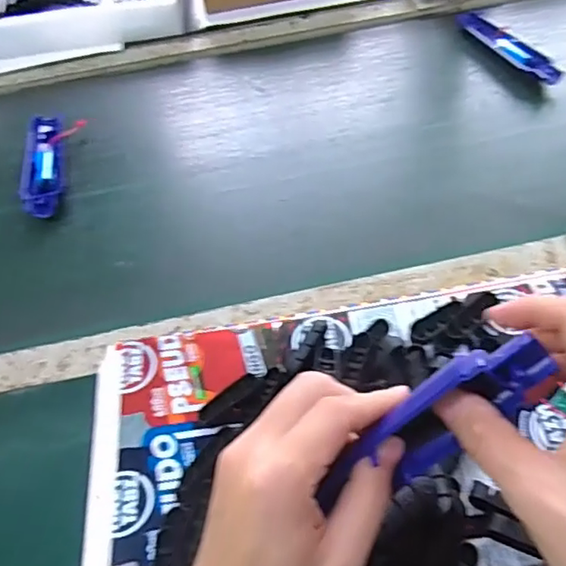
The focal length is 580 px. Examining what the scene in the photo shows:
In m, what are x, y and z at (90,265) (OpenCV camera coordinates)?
(-0.185, -0.017, 0.569)

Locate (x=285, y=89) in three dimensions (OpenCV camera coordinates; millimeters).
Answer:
(3, -230, 680)

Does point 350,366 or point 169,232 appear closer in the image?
point 350,366

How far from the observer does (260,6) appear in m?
0.80

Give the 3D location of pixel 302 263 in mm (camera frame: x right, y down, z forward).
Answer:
(19, -19, 560)

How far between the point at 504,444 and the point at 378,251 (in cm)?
33.8

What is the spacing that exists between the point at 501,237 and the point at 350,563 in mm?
369

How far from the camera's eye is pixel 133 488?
1.285 feet

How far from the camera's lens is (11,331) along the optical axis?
52.8cm

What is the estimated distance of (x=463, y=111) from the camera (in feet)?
2.08

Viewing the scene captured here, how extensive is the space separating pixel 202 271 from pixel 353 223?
0.507ft

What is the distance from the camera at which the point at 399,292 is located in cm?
46.9

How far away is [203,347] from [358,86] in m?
0.38

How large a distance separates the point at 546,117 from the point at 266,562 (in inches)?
22.22

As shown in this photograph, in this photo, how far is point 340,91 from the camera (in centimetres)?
66.4

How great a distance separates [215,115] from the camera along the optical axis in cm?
66.9

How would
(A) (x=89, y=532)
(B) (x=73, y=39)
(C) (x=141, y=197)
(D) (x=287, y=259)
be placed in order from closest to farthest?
(A) (x=89, y=532) < (D) (x=287, y=259) < (C) (x=141, y=197) < (B) (x=73, y=39)

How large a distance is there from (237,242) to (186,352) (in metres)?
0.16

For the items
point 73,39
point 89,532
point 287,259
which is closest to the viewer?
point 89,532

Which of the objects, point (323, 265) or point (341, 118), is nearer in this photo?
point (323, 265)

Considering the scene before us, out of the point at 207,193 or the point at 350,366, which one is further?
the point at 207,193

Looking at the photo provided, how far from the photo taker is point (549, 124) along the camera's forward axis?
606 mm

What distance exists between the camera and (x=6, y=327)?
527mm
